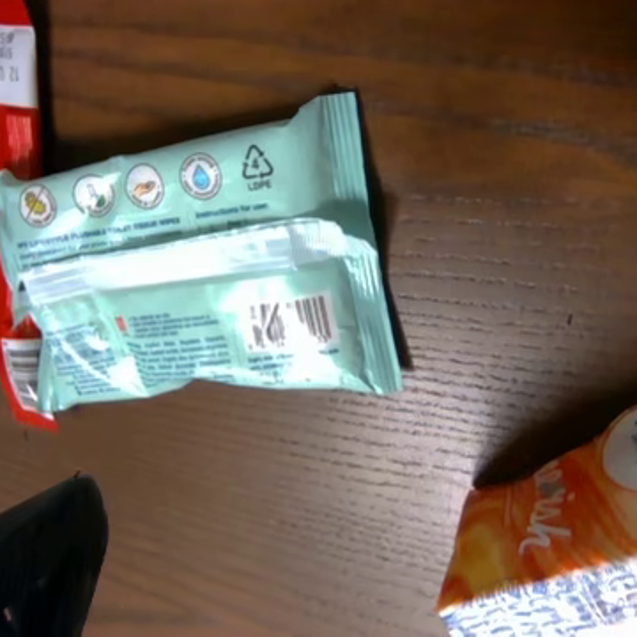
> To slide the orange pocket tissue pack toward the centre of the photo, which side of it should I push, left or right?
right
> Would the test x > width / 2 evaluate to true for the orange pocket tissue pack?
yes
